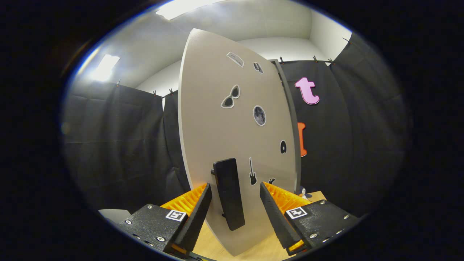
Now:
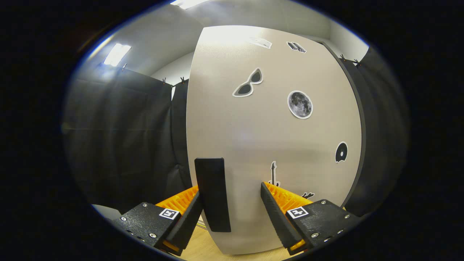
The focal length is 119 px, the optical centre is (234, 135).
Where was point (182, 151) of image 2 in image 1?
[177, 154]
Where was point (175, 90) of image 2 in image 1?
[165, 101]
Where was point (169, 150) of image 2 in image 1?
[165, 155]
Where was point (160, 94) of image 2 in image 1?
[153, 105]
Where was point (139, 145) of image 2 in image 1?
[139, 152]
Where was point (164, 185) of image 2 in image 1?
[163, 185]
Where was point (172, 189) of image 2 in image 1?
[170, 189]
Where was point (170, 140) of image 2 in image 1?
[165, 146]
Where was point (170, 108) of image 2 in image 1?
[162, 118]
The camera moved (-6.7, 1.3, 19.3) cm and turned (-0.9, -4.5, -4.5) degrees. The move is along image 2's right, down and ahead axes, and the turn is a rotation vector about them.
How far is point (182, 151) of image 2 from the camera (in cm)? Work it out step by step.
Match in image 1: (177, 154)
Lens distortion: too large to triangulate
Estimated depth ≈ 99.8 cm
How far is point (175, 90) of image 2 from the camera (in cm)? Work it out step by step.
Match in image 1: (165, 101)
Lens distortion: too large to triangulate
Estimated depth ≈ 112.4 cm
